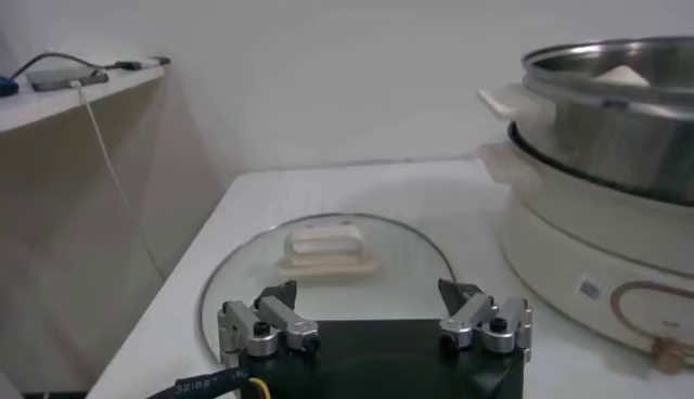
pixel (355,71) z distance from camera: 62.1 centimetres
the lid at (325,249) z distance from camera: 39.1 centimetres
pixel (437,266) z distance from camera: 41.5 centimetres
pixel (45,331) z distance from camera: 93.8 centimetres
